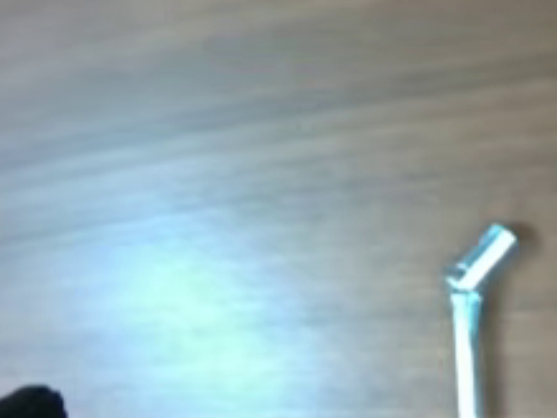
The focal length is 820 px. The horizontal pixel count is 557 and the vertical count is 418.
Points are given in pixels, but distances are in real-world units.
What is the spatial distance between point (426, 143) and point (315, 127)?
5.9 centimetres

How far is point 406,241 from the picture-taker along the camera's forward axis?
36.6 cm

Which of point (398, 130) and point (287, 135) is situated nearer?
point (398, 130)

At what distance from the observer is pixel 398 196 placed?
0.373m

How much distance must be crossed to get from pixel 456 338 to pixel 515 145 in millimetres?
87

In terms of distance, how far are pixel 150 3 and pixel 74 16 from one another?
0.172 feet

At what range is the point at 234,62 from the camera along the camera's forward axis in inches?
17.20

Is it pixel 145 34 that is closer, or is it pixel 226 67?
pixel 226 67

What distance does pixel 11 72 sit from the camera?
0.516 m

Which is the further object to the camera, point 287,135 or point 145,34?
point 145,34

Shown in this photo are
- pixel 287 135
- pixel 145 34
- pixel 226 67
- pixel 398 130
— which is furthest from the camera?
pixel 145 34

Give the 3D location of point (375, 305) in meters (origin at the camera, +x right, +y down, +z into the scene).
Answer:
(0.044, 0.042, 0.368)

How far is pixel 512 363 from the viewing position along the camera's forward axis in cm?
33.1

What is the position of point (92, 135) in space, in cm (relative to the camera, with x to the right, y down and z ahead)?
(-9.6, -4.1, 47.4)

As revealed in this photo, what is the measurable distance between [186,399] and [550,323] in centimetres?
17.5

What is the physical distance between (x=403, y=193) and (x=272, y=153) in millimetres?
74

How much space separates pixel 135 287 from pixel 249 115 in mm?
101

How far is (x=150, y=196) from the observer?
44.4 centimetres

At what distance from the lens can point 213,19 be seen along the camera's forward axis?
1.477 ft

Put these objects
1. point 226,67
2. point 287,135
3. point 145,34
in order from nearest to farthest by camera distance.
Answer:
point 287,135 < point 226,67 < point 145,34

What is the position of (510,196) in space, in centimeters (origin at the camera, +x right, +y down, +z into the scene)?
(10.0, -0.5, 34.5)

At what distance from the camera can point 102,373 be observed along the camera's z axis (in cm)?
43.5

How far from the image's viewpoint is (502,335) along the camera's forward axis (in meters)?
0.336
